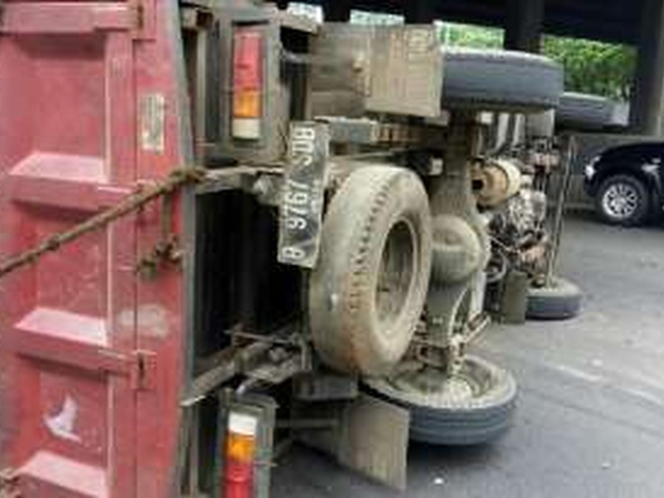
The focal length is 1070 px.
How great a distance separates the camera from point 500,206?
550cm

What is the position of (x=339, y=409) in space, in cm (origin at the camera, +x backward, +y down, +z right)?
(-397, 60, 3)

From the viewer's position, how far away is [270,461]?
10.6 ft

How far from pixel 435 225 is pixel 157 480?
6.15 ft

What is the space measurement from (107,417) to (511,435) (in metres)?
2.38

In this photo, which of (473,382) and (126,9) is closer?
(126,9)

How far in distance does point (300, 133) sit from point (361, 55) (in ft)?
2.94

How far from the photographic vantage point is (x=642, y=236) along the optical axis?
12.4 meters

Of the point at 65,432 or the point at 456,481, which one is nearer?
the point at 65,432

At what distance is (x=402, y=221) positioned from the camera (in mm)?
3571

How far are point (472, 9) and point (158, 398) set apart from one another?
29.1 m

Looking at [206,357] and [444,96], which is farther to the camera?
[444,96]

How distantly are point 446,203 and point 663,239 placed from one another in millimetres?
8385

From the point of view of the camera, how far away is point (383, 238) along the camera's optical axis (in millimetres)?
3258

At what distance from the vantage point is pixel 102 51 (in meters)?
2.94

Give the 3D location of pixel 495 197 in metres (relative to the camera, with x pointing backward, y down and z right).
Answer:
(-5.09, -0.24, 0.78)

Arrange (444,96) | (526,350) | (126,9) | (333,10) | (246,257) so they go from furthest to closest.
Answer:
(333,10), (526,350), (444,96), (246,257), (126,9)

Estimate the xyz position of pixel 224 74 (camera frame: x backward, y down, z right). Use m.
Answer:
(-3.05, -0.50, -0.31)

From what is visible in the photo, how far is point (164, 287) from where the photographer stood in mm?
2932

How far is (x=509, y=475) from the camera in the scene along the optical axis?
449 centimetres

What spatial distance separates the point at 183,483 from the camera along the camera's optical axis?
3192 mm

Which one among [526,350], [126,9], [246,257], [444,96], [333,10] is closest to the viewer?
[126,9]

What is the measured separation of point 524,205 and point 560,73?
231 centimetres
